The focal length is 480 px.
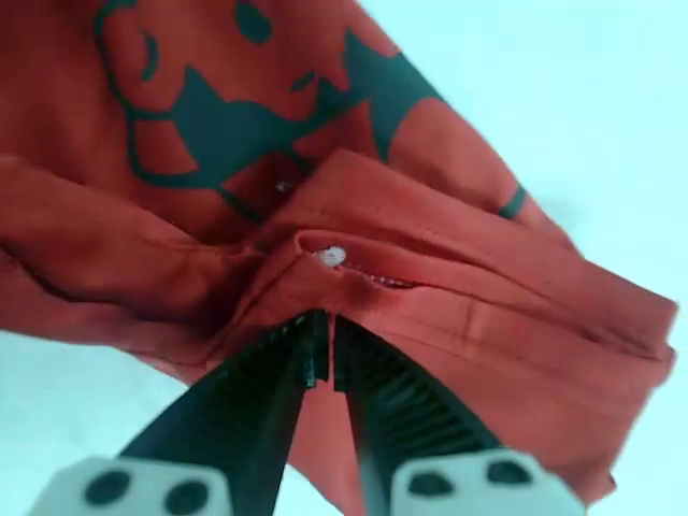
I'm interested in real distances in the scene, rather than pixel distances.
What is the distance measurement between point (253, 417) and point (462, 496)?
0.04 meters

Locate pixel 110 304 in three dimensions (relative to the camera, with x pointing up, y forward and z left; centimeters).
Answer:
(-1.2, 12.8, 6.4)

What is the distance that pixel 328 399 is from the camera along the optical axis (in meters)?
0.13

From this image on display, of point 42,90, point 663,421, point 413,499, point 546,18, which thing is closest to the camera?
point 413,499

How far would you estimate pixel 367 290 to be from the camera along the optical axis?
5.23 inches

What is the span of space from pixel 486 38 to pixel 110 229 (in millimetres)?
121

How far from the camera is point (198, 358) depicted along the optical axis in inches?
5.08

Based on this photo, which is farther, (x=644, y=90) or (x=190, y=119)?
(x=644, y=90)

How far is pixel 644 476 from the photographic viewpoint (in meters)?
0.19

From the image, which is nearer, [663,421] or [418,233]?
[418,233]

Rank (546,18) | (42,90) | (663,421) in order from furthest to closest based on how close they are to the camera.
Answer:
1. (663,421)
2. (546,18)
3. (42,90)

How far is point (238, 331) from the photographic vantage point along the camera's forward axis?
129 millimetres

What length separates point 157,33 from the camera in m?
0.13

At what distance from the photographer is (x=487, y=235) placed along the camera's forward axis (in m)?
0.14

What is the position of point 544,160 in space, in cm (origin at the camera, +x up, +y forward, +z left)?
(3.2, 15.8, -6.2)

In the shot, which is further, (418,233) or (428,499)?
(418,233)

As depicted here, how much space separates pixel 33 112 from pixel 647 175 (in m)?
0.19

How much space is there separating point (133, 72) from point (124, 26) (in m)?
0.01

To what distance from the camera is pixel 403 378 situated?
0.10m

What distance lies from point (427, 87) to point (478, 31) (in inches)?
1.13

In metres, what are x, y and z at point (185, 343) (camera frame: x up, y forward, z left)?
(-0.023, 0.131, 0.046)

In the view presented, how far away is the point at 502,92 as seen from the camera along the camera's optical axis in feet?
0.50

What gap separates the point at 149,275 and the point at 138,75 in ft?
0.17
